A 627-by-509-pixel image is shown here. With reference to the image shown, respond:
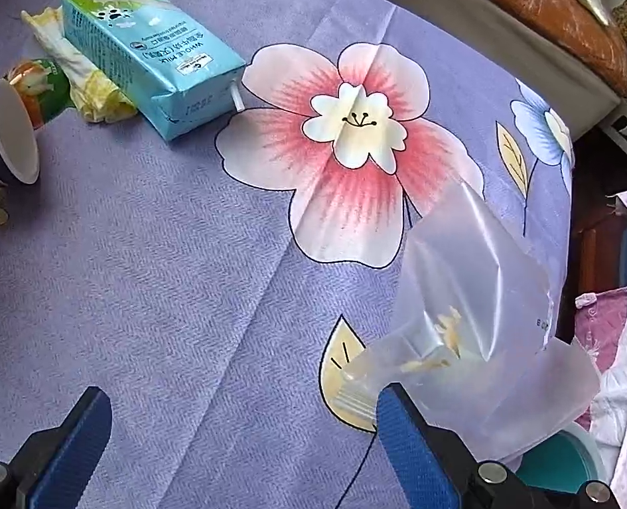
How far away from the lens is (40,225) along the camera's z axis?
0.173m

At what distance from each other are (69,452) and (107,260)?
0.119 meters

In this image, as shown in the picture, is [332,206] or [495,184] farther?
[495,184]

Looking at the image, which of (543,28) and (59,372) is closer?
(59,372)

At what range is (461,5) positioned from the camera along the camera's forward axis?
27.03 inches

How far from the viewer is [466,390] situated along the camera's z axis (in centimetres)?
14.0

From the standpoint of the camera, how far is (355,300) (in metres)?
0.196

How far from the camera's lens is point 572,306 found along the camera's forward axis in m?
0.660

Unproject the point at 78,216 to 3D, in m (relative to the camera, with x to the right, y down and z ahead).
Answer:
(-0.116, -0.021, 0.179)

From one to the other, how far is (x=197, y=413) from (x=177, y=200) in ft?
0.338

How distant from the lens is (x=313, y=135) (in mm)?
226

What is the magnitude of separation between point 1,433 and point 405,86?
1.018 ft

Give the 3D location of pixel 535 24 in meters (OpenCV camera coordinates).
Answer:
(0.470, -0.466, 0.642)

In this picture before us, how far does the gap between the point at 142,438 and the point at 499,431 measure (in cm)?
15.9

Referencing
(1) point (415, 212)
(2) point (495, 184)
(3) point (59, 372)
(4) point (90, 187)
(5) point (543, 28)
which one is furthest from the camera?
(5) point (543, 28)

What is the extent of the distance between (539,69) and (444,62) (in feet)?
2.156

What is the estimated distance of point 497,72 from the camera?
0.983ft

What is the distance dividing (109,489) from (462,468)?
0.484 ft

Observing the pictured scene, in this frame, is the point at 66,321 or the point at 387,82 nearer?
the point at 66,321

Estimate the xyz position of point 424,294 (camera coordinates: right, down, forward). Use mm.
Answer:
(42, 14, 149)

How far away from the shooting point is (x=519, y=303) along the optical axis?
5.37 inches

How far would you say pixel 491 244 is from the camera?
0.146 meters

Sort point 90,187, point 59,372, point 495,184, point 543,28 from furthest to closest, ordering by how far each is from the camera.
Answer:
point 543,28 → point 495,184 → point 90,187 → point 59,372
